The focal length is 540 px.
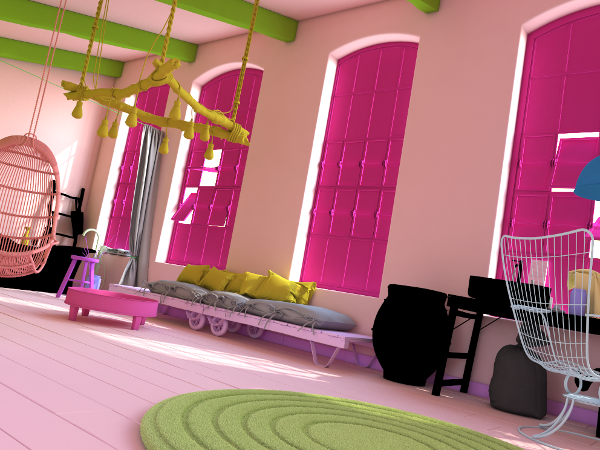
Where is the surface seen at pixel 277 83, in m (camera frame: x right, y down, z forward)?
(-0.29, -1.87, 7.11)

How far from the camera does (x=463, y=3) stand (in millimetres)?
5631

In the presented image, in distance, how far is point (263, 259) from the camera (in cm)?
662

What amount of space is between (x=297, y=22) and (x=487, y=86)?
293cm

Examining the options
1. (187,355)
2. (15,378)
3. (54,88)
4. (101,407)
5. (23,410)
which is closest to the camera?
(23,410)

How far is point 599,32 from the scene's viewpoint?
16.2ft

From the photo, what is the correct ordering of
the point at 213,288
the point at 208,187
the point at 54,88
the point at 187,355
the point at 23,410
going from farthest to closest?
the point at 54,88 → the point at 208,187 → the point at 213,288 → the point at 187,355 → the point at 23,410

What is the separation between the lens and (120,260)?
8.48 meters

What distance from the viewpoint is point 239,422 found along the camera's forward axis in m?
2.20

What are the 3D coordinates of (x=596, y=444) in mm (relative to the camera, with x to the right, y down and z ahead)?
(1879, 1389, 3372)

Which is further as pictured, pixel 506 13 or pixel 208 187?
pixel 208 187

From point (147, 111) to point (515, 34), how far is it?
20.4 ft

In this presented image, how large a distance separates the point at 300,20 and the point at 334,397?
5.42m

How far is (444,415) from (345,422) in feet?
3.87

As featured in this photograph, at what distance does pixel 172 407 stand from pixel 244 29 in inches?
250

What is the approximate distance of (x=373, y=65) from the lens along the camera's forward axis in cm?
647

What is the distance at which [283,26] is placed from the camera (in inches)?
271

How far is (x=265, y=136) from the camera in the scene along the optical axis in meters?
7.04

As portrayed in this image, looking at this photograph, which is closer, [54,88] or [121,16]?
[121,16]

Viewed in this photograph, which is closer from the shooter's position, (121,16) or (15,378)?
(15,378)

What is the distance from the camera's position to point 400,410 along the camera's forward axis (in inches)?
121

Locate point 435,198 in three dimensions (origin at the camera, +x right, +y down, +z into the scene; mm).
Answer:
(1354, -269, 5364)

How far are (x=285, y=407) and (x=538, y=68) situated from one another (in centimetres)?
428
